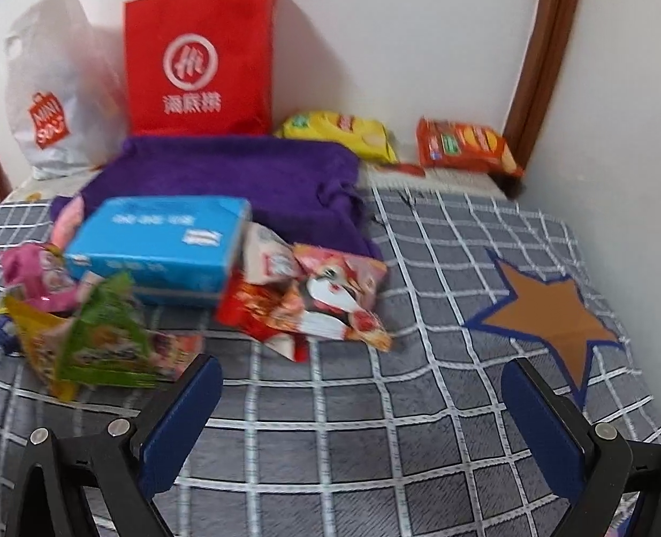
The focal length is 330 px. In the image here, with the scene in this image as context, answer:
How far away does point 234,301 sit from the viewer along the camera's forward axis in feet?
0.70

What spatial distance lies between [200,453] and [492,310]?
0.25 meters

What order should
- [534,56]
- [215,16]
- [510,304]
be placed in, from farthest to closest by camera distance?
[534,56] > [215,16] > [510,304]

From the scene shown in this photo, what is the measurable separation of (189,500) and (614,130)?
2.034 ft

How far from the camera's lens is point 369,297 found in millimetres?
239

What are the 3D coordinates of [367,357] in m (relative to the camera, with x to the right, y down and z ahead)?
(0.026, 0.064, 0.231)

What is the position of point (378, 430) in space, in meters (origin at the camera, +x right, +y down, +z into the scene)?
(0.027, 0.099, 0.182)

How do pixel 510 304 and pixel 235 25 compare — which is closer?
pixel 510 304

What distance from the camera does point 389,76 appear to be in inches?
19.71

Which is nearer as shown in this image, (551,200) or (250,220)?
(250,220)

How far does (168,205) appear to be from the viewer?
9.96 inches

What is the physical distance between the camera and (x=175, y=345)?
0.20m

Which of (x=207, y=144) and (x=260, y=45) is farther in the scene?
(x=207, y=144)

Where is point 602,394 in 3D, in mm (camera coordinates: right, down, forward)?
(226, 109, 192)

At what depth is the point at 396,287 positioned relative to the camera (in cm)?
28.1

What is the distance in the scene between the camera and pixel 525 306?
10.64 inches

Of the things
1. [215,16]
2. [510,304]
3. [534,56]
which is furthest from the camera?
[534,56]

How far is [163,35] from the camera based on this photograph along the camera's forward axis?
1.117 ft

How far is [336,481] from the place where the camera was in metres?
0.16

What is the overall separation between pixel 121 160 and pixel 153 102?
105mm

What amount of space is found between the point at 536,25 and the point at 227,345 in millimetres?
693

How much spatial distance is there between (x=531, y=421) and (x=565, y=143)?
1.832 feet

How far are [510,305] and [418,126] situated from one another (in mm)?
417
